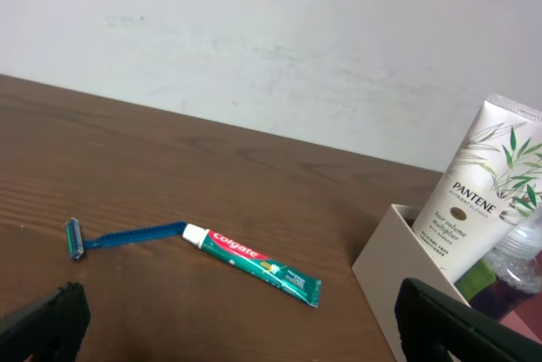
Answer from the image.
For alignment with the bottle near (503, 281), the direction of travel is right.
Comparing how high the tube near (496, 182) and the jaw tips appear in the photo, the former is higher.
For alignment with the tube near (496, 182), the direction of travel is right.
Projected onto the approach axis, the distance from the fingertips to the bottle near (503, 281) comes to 12.4 cm.
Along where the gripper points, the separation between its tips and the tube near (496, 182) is 13.9 cm.
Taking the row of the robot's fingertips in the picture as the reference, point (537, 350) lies below it.
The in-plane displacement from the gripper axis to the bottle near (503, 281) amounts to 21.2 cm right and 11.0 cm down.
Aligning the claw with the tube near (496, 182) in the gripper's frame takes 18.9 cm right and 3.1 cm down.
